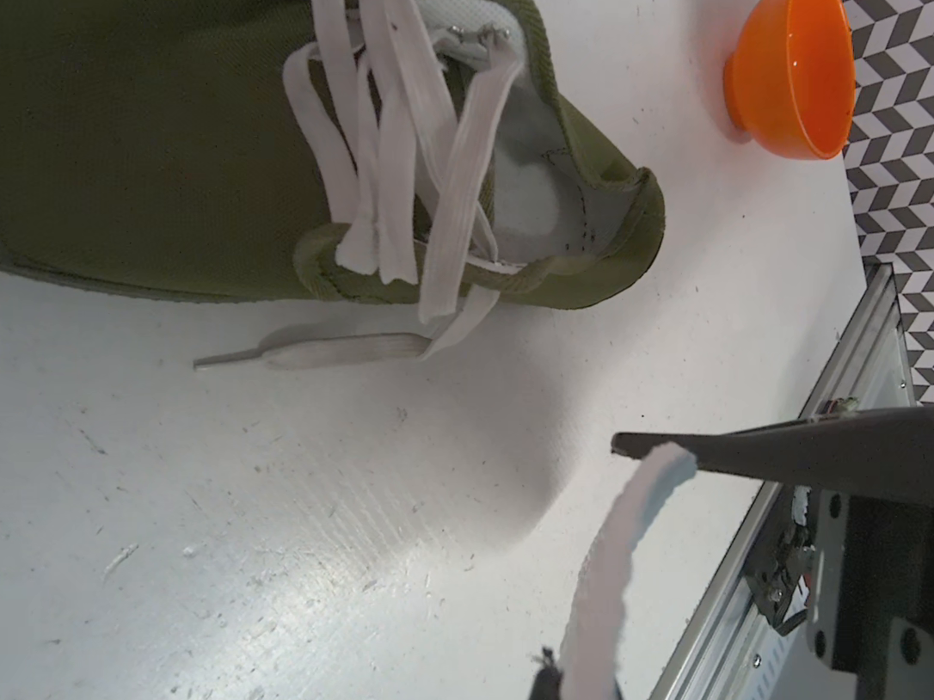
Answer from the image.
Work out where to send the fingers, relative to themselves, to reach the olive green shoe near (133, 70). Reply in plain English.
It needs 10.3 cm left, 8.0 cm up and 10.1 cm forward.
